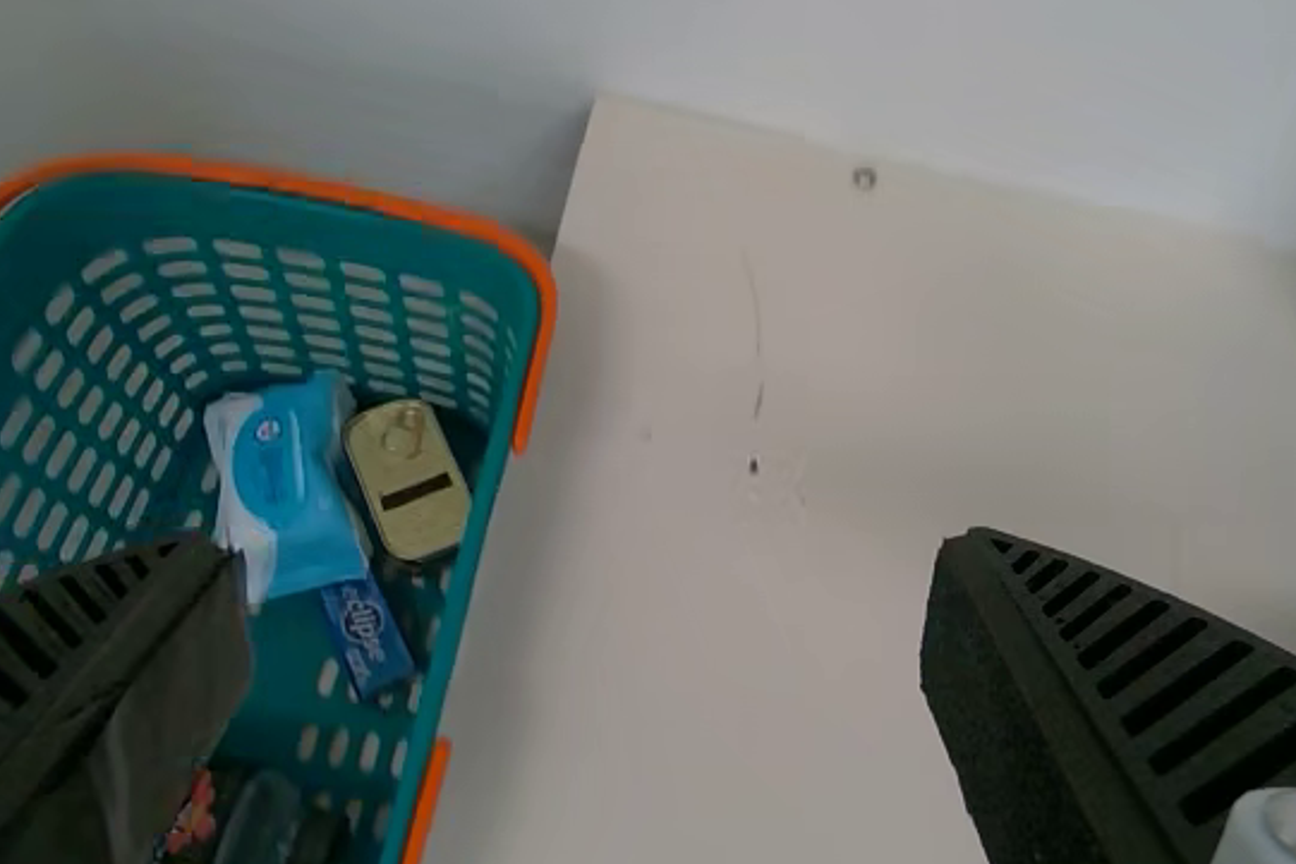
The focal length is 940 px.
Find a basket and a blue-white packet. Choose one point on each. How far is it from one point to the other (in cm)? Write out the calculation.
Basket: pixel (116, 290), depth ≈ 50.0 cm
Blue-white packet: pixel (276, 439), depth ≈ 55.0 cm
Difference in the image plane ≈ 10.3 cm
Depth difference = 55.0 − 50.0 = 5.0 cm
Total distance = √(difference in the image plane² + depth difference²) = √(10.3² + 5.0²) = 11.4 cm
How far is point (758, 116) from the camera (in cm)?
56.6
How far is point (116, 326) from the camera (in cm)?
50.9
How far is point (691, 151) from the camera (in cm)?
56.3
